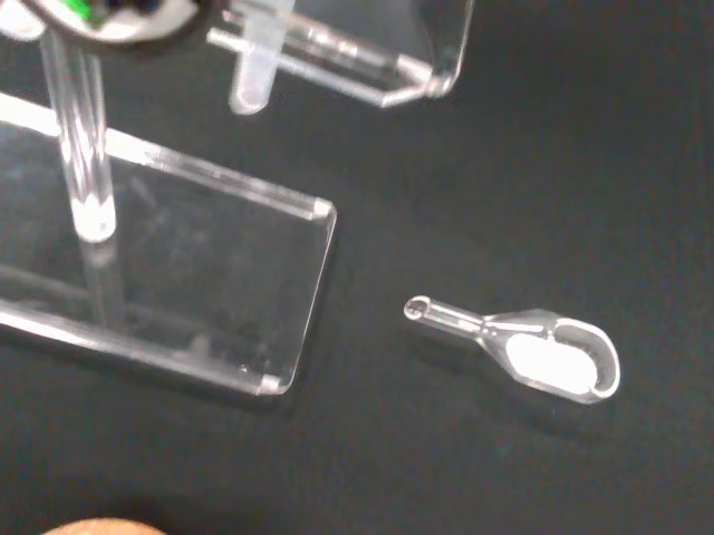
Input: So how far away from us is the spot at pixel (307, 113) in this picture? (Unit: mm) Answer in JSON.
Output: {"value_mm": 357}
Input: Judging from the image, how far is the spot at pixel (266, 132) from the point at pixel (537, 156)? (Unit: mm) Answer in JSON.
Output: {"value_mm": 154}
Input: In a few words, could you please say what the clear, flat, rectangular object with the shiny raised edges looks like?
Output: A clear plastic tray or box
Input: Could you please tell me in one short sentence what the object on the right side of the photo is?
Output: It is a small clear scoop.
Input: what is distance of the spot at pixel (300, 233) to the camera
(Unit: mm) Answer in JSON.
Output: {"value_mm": 324}
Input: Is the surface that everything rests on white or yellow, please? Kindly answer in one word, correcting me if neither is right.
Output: Black.
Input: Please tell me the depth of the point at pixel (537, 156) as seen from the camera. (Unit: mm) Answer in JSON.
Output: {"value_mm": 387}
